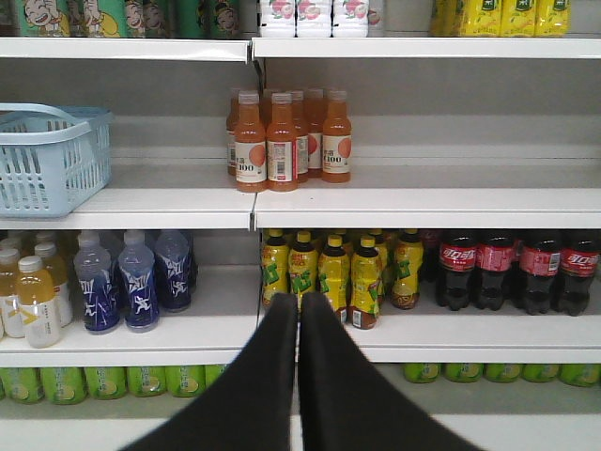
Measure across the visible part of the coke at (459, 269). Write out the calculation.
Real span ≈ 6.9 cm
Edges: (440, 268), (471, 271)
Span in the image = √((471 − 440)² + (271 − 268)²) = 31 px
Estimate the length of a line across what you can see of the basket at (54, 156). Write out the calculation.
Real span ≈ 18.4 cm
Edges: (53, 216), (56, 108)
Span in the image = √((56 − 53)² + (216 − 108)²) = 108 px
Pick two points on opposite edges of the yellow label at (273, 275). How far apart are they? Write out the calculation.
Real span ≈ 5.6 cm
Edges: (262, 275), (286, 275)
Span in the image = 286 − 262 = 24 px
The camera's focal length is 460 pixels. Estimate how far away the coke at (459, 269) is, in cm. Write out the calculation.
Distance = focal length × real span / span in the image = 460 × 6.9 / 31 = 102.4 cm
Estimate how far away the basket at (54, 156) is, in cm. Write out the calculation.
Distance = focal length × real span / span in the image = 460 × 18.4 / 108 = 78.4 cm
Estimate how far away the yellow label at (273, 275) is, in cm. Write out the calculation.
Distance = focal length × real span / span in the image = 460 × 5.6 / 24 = 107.3 cm
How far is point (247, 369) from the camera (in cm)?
8.1
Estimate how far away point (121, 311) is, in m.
1.044
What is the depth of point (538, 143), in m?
1.173
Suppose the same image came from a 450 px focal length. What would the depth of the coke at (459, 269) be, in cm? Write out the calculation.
Distance = focal length × real span / span in the image = 450 × 6.9 / 31 = 100.2 cm
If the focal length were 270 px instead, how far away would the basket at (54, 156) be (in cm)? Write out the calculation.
Distance = focal length × real span / span in the image = 270 × 18.4 / 108 = 46.0 cm
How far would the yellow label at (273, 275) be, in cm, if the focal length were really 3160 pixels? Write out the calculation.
Distance = focal length × real span / span in the image = 3160 × 5.6 / 24 = 737.3 cm
